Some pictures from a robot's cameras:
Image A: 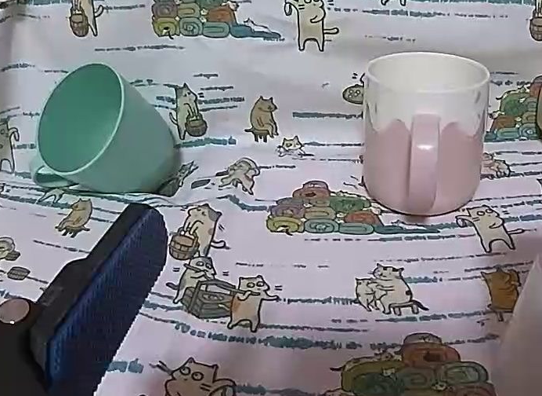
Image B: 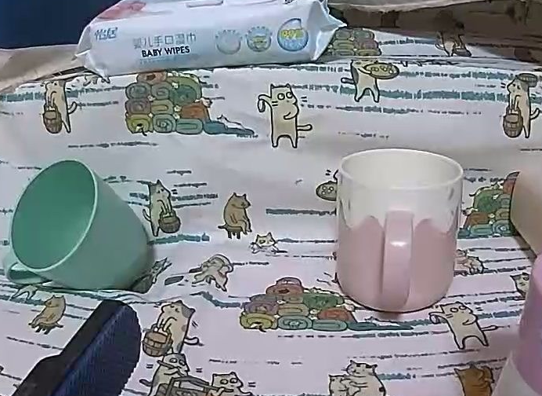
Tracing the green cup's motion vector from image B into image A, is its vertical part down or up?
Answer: up
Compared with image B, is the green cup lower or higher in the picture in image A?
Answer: higher
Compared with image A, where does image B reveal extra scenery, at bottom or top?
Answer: top
